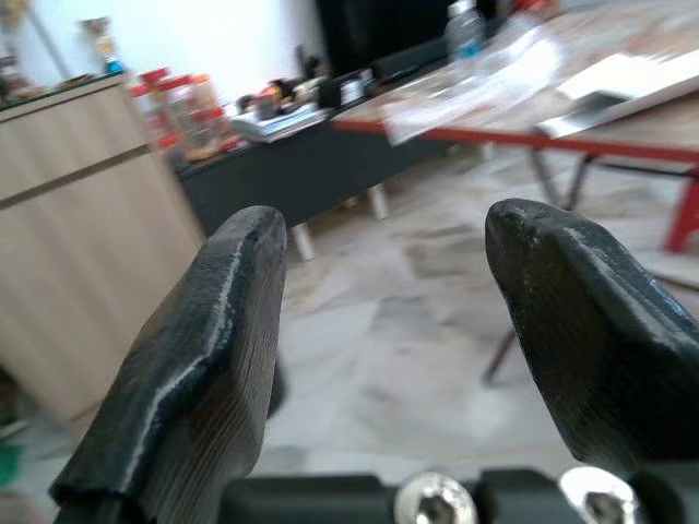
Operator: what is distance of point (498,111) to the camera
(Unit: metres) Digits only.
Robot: 0.634
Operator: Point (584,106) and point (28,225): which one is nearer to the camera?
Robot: point (584,106)
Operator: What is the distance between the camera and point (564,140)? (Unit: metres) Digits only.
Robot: 0.519
